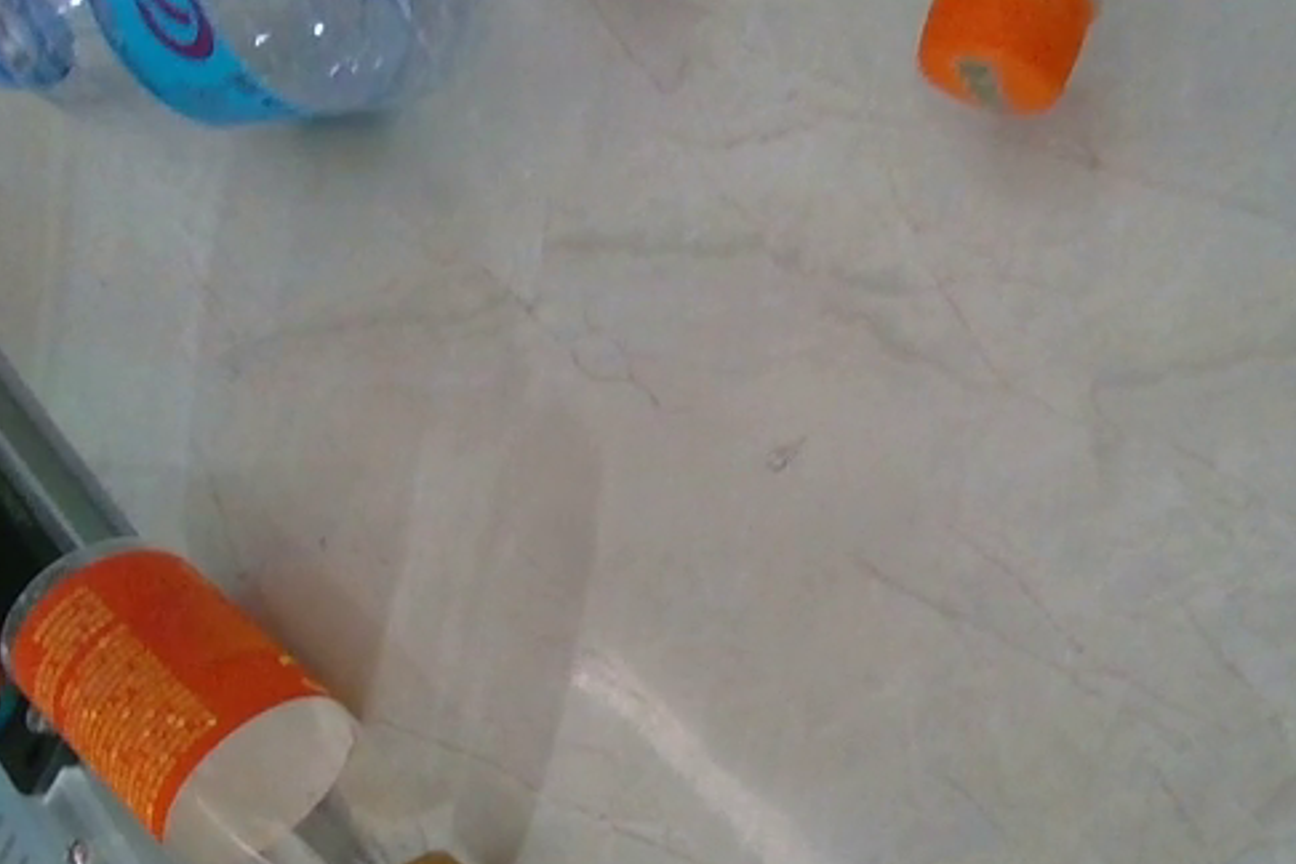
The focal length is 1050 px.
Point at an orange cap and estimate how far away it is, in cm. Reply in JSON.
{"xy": [1009, 17], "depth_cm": 19.2}
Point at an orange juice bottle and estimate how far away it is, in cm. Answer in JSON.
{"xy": [214, 737], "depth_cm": 26.4}
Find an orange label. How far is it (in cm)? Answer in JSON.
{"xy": [142, 665], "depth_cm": 27.5}
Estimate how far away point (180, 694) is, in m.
0.27
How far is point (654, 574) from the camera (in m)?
0.27
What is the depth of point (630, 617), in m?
0.27
